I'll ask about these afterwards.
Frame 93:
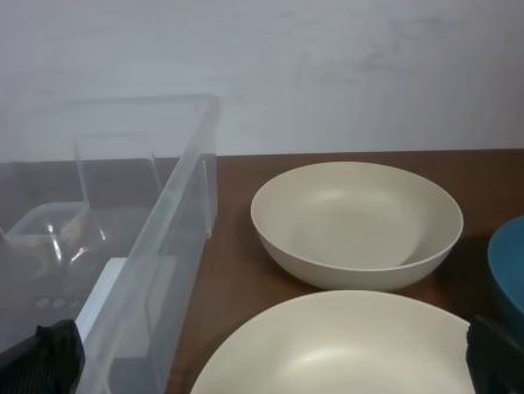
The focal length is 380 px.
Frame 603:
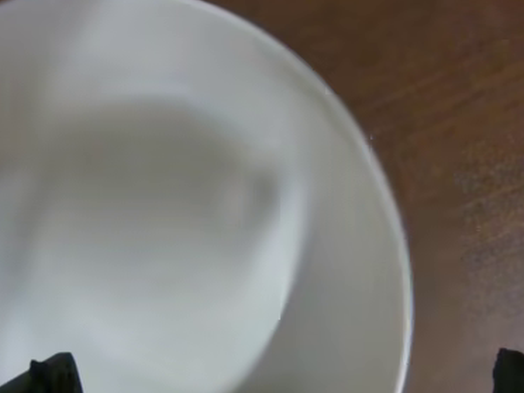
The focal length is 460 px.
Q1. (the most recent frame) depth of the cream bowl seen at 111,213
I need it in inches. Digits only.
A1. 7.9

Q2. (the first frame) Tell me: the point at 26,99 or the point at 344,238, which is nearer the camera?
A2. point at 344,238

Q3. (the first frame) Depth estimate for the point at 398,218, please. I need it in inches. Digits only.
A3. 16.8

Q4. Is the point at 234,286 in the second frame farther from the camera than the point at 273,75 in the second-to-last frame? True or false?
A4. False

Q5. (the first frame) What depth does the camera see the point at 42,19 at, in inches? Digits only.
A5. 21.6

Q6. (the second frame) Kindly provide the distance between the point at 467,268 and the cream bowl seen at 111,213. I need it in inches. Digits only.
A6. 5.8

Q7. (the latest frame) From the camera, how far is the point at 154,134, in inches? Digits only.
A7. 7.7

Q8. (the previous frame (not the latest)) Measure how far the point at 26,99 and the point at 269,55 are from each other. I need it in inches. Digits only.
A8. 15.5

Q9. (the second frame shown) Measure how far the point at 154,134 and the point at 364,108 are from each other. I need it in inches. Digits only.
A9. 3.5

